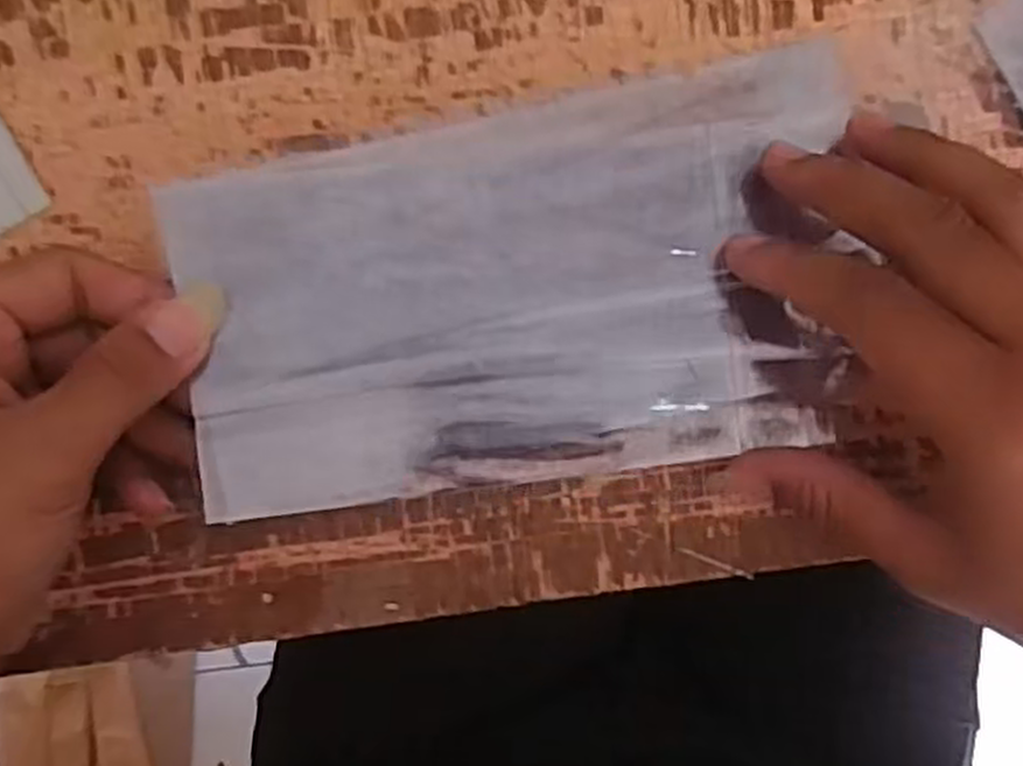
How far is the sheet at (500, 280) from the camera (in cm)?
29.0
